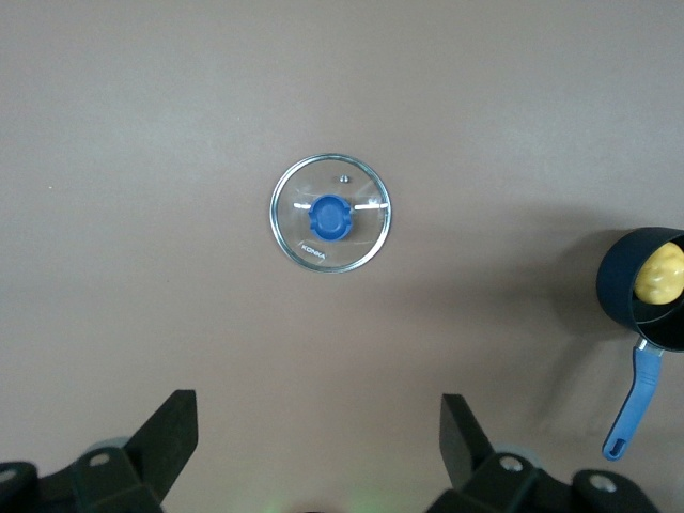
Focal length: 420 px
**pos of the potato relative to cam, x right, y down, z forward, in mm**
(432, 16, 563)

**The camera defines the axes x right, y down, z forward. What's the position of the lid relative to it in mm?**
(-21, -62, 549)

